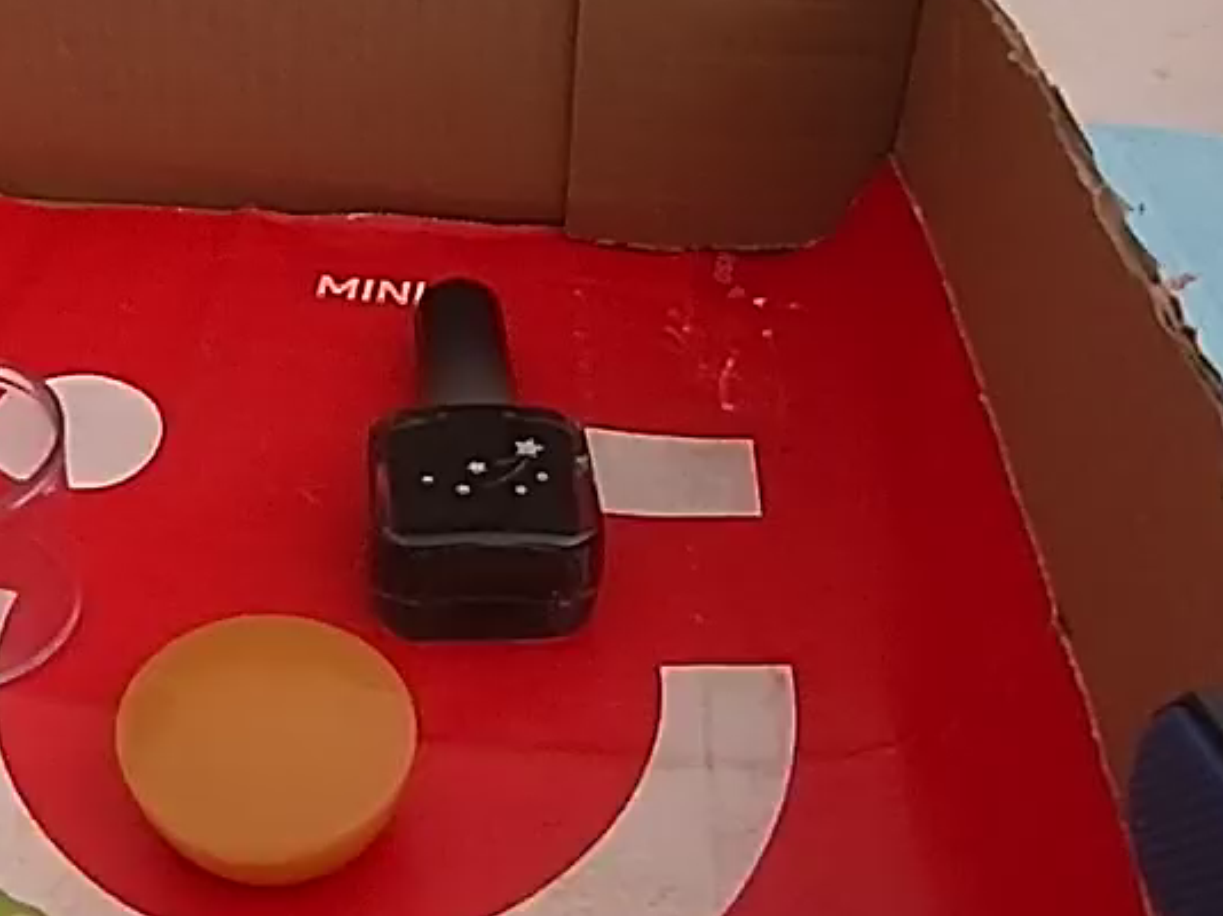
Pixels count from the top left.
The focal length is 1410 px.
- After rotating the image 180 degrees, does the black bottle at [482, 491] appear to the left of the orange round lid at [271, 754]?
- Yes.
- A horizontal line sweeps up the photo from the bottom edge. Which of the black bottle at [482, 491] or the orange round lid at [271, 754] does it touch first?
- The orange round lid.
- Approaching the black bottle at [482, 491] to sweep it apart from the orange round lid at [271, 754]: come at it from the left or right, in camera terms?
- Left.
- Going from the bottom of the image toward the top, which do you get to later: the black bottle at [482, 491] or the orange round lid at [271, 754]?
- The black bottle.
